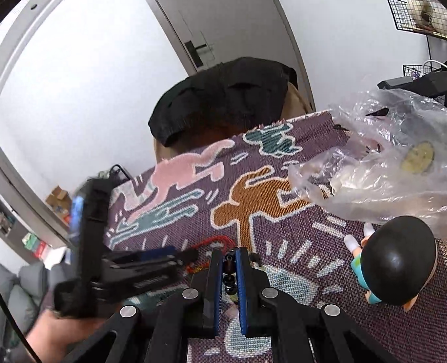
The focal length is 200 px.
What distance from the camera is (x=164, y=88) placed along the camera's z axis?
1.479 meters

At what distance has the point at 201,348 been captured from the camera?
154 millimetres

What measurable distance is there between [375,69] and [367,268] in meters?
0.894

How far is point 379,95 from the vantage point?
0.199 meters

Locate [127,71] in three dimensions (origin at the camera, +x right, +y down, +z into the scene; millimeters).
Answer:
(-775, -925, 1348)

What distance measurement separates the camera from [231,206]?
0.301 metres

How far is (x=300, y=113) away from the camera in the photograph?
1.784 ft

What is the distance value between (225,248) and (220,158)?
0.724ft

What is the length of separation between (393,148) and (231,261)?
20.8 centimetres

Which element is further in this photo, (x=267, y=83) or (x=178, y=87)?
(x=178, y=87)

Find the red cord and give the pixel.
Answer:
(225, 239)

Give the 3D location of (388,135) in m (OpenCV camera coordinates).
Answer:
(0.192, -0.061, 0.176)

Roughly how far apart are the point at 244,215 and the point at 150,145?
170.2cm

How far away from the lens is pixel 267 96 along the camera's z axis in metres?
0.530

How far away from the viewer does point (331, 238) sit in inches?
7.63

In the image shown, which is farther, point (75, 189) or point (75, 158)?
point (75, 189)

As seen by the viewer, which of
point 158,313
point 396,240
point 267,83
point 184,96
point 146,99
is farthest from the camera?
point 146,99

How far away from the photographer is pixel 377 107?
208 mm

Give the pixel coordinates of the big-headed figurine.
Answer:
(392,259)

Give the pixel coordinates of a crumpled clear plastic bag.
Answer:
(399, 170)
